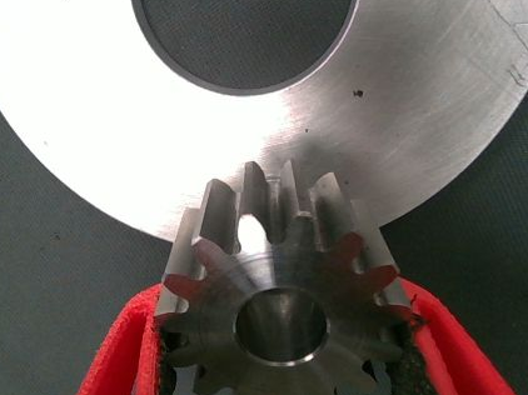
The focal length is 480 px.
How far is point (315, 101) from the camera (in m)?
0.113
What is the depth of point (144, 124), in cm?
11.6
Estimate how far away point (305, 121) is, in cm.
11.4
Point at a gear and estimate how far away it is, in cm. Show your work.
Position in the image: (282, 304)
Opposite edges: (170, 339), (385, 243)
Apparent size = √((385 - 170)² + (339 - 243)²) = 235 px
True size ≈ 4.0 cm
Depth = focal length · true size / apparent size = 480 · 4.0 / 235 = 8.2 cm
